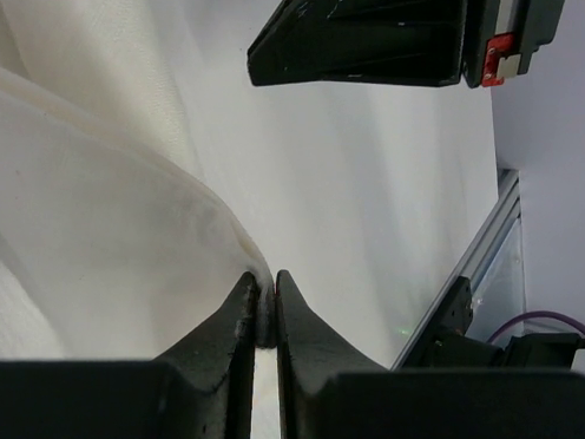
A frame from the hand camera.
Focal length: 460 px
- Euclidean pixel [251, 131]–pixel [453, 238] (mm): 328
- pixel [538, 348] distance from viewpoint (mm): 410
- pixel [558, 184] vs pixel [453, 238] closest: pixel [453, 238]
- pixel [47, 420] distance from viewpoint (mm): 31
- camera range to pixel [11, 97] (mm): 160
